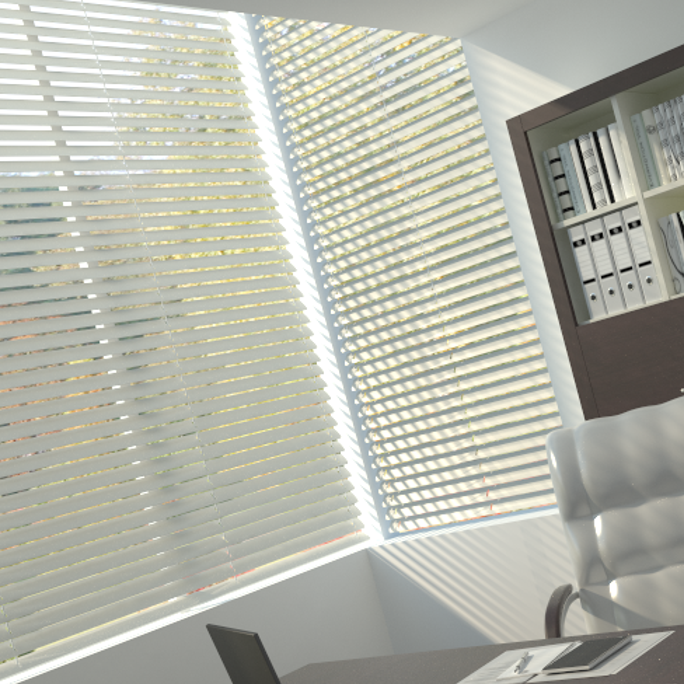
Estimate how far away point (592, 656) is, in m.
2.742
